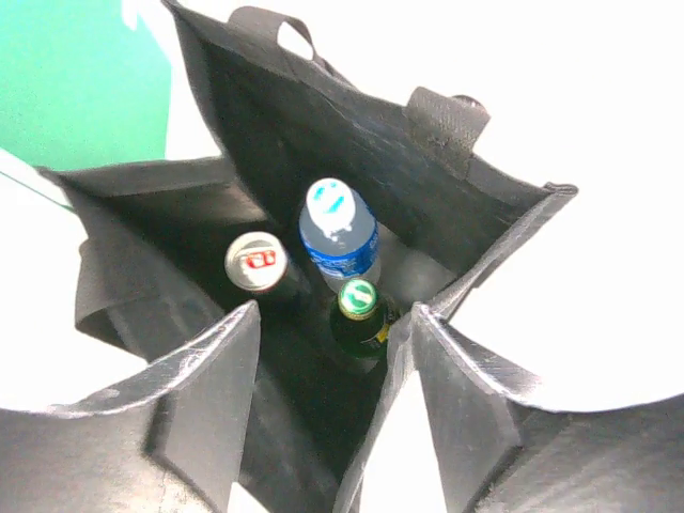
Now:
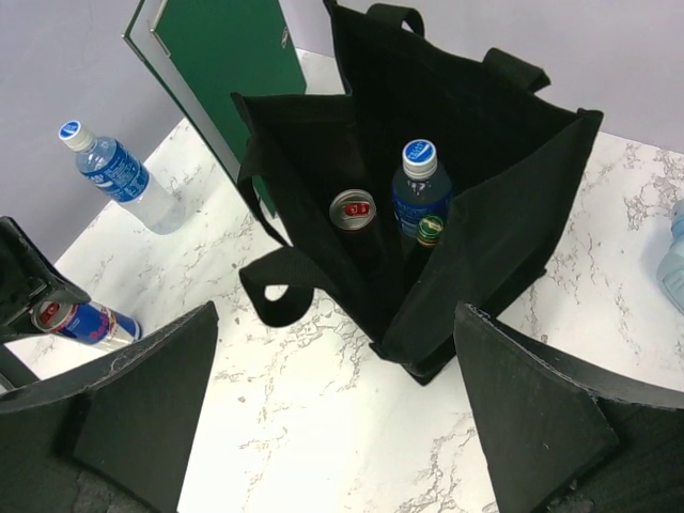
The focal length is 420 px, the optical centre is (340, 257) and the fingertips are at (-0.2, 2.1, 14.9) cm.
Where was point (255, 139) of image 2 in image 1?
[93, 244]
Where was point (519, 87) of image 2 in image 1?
[461, 144]
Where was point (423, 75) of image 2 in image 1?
[321, 104]
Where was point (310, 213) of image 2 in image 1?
[194, 318]
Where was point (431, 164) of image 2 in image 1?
[347, 212]
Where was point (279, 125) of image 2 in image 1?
[124, 197]
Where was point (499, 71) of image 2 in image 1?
[430, 122]
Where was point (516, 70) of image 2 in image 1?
[455, 122]
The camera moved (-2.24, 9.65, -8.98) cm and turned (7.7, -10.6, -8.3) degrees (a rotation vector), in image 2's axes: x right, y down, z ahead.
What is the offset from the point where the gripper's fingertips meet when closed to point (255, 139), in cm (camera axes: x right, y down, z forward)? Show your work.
In image 1: (93, 244)
Lens distortion: small
Corrected for the turn = (93, 244) rotated by (-7.7, 10.6, 8.3) degrees = (188, 272)
Parallax in y = 272 - 139 = 133 px
Pixels from centre = 272 - 257 = 15 px
Depth = (focal length * move down - pixels from centre * move ahead) / parallax = (420 * 9.65 - 15 * (-8.98)) / 133 = (4053 - (-134.7)) / 133 = 4187.7 / 133 = 31.5 cm
Right of the camera = (x - centre x) * depth / focal length = (255 - 340) * 31.5 / 420 = -6.4 cm
Down from the camera = (y - centre y) * depth / focal length = (139 - 257) * 31.5 / 420 = -8.8 cm
From the fingertips = (right, down, depth) - fingertips = (-6.4, -8.8, 31.5) - (-0.2, 2.1, 14.9) = (-6.2, -10.9, 16.6) cm
Between the fingers? no
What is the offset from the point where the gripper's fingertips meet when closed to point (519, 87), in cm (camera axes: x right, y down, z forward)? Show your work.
In image 1: (461, 144)
Lens distortion: small
Corrected for the turn = (461, 144) rotated by (-7.7, 10.6, 8.3) degrees = (559, 222)
Parallax in y = 222 - 87 = 135 px
Pixels from centre = 222 - 257 = -35 px
Depth = (focal length * move down - pixels from centre * move ahead) / parallax = (420 * 9.65 - (-35) * (-8.98)) / 135 = (4053 - 314.3) / 135 = 3738.7 / 135 = 27.7 cm
Right of the camera ~ 12.0 cm
Down from the camera ~ -11.4 cm
From the fingertips = (right, down, depth) - fingertips = (12.0, -11.4, 27.7) - (-0.2, 2.1, 14.9) = (12.2, -13.5, 12.8) cm
Between the fingers? no
